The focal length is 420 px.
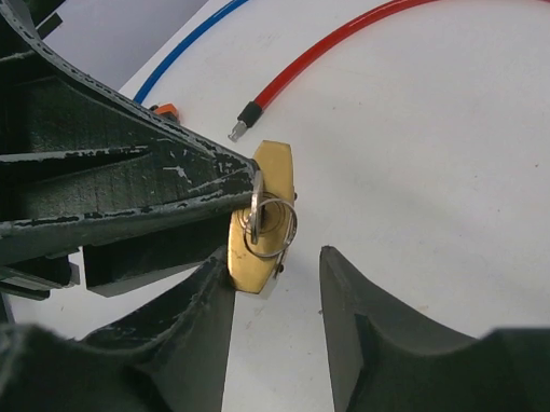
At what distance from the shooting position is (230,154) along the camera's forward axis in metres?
0.126

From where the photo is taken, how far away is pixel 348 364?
87 mm

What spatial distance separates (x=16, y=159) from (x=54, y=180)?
0.012m

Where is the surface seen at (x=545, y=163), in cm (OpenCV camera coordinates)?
(18.2, -2.9, 27.7)

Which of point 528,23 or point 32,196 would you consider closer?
point 32,196

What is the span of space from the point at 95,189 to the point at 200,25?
0.639m

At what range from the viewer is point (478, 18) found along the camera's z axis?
0.387 meters

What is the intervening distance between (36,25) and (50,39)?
23.80 inches

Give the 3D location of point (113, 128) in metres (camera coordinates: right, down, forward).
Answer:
(-0.049, -0.024, 0.129)

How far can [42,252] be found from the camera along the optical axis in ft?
0.398

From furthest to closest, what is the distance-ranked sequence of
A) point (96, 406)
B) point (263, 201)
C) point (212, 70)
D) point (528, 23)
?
point (212, 70), point (528, 23), point (263, 201), point (96, 406)

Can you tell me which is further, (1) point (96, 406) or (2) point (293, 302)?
(2) point (293, 302)

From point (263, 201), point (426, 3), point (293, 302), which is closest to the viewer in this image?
point (263, 201)

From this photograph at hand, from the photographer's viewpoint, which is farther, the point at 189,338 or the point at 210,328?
the point at 210,328

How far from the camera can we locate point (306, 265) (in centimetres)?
32.7

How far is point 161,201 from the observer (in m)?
0.120

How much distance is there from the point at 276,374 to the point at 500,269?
0.162 meters

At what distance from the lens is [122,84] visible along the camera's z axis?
806mm

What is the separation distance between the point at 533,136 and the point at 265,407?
0.867 ft

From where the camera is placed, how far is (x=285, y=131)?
1.429ft

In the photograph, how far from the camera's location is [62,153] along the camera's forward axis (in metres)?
0.120

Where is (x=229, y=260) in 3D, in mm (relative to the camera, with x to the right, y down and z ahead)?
(-13, 16, 123)

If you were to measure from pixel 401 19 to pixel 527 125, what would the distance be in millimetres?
208
